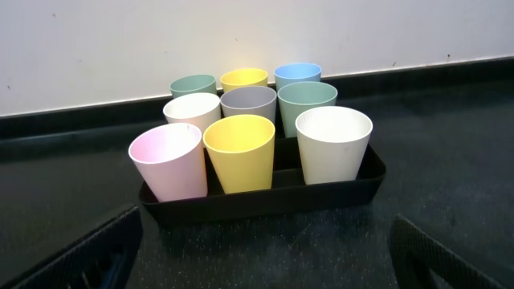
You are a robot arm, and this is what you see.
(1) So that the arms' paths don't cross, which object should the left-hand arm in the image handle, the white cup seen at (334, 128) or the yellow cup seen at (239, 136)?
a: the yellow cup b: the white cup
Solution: a: the yellow cup
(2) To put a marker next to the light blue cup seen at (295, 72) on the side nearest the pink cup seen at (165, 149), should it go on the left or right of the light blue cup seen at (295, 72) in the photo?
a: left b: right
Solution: a: left
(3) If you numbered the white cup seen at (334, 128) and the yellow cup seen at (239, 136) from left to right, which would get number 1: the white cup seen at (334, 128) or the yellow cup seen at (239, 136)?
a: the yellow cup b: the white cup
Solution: a: the yellow cup
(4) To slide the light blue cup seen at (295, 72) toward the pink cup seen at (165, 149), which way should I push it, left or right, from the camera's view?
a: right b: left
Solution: b: left
